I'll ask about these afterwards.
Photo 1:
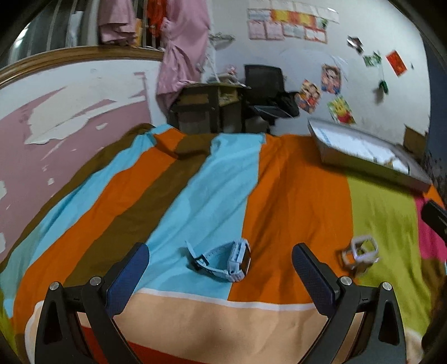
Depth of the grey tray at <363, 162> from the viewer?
23.1 centimeters.
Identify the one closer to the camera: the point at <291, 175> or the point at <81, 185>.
The point at <291, 175>.
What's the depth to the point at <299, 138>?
40.9 centimeters.
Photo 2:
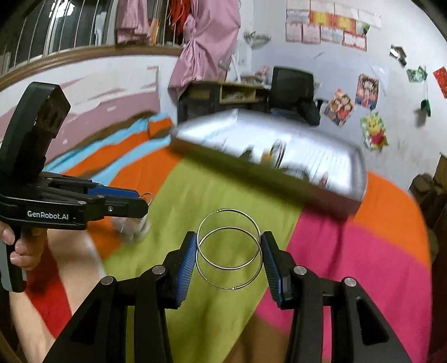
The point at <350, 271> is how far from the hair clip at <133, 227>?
30.3 centimeters.
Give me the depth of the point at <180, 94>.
116.3 centimeters.
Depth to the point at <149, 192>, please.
29.8 centimeters.
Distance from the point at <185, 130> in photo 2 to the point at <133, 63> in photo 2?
91.9 centimeters.
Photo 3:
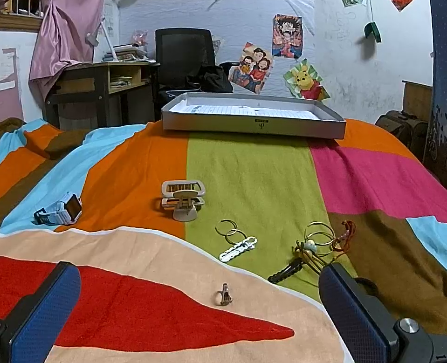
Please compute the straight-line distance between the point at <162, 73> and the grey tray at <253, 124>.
164.3 centimeters.
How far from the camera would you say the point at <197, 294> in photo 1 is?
18.5 centimeters.
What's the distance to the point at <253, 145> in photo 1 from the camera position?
52.2 centimeters.
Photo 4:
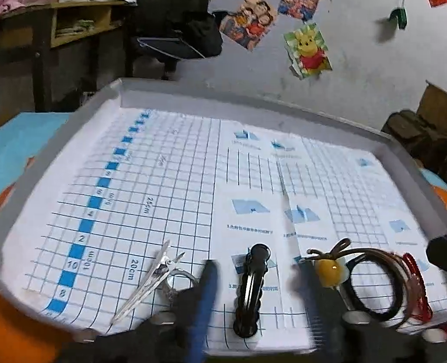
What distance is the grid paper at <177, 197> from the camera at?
18.7 centimeters.
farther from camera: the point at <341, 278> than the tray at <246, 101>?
No.
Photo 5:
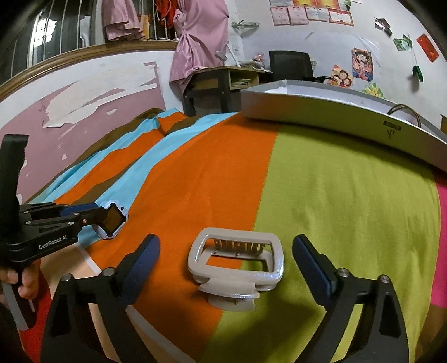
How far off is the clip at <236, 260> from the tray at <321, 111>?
16.3 centimeters.
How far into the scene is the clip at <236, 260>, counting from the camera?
11.5 centimeters.
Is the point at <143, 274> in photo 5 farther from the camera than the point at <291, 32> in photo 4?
No.
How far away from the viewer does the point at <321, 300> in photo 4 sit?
9.0 centimeters.
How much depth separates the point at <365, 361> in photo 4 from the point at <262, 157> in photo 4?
19.7 centimeters.
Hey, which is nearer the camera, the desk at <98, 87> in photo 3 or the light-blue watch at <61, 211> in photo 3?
The light-blue watch.
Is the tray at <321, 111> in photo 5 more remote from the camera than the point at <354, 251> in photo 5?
Yes.
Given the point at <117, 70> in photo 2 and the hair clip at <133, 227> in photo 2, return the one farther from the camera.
The point at <117, 70> in photo 2.
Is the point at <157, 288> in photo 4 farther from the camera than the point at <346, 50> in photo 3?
No.
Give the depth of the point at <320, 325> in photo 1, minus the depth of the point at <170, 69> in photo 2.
-95.3 centimeters.
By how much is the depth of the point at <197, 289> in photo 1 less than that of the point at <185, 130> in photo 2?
18.8 centimeters.
